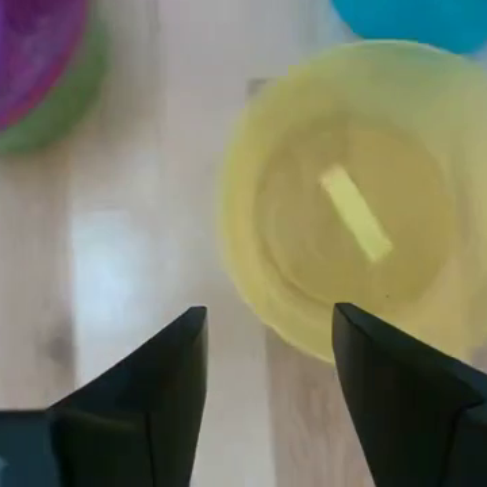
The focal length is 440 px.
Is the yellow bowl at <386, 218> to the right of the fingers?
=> Yes
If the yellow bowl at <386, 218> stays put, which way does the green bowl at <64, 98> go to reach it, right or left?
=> Right
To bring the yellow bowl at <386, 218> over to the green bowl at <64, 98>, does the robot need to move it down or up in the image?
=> Up
